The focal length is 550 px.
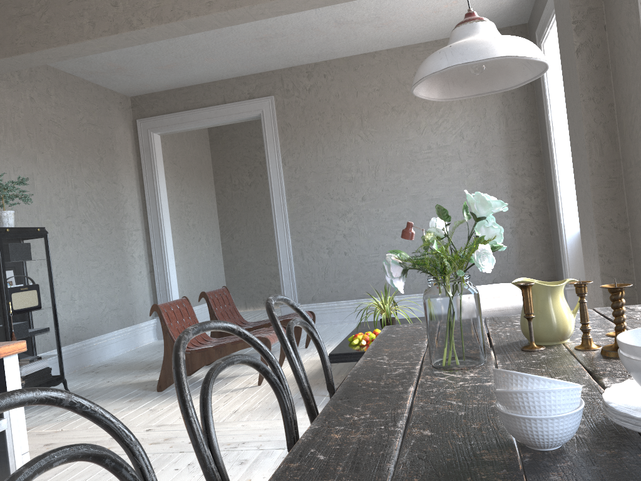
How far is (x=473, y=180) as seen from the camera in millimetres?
6601

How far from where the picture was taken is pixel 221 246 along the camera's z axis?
32.1 feet

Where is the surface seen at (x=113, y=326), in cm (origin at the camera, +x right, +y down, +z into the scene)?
(-275, 103, 660)

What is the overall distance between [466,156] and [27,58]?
4.57 m

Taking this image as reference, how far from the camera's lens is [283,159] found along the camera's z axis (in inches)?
279

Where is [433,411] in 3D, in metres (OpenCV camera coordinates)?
(0.16, 0.31, 1.01)

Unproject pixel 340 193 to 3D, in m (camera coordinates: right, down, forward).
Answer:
(-0.05, -0.58, 6.94)

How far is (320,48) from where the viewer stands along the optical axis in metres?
6.48

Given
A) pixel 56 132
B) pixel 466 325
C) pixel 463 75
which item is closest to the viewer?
pixel 466 325

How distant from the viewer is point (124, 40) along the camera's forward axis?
14.0 feet

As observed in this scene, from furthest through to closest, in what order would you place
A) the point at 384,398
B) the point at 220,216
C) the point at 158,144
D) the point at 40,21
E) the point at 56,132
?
the point at 220,216, the point at 158,144, the point at 56,132, the point at 40,21, the point at 384,398

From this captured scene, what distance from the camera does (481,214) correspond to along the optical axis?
1.31 m

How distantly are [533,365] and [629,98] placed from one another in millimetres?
2526

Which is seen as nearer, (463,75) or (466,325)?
(466,325)

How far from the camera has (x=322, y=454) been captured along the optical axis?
0.87 m

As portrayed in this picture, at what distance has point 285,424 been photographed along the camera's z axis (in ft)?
4.27

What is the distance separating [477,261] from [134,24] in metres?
3.81

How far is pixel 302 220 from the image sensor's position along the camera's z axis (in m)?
7.05

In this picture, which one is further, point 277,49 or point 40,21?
point 277,49

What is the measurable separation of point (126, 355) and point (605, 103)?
5612 millimetres

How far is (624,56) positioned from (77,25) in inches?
150

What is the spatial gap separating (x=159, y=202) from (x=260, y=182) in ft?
8.12

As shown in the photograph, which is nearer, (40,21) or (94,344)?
(40,21)
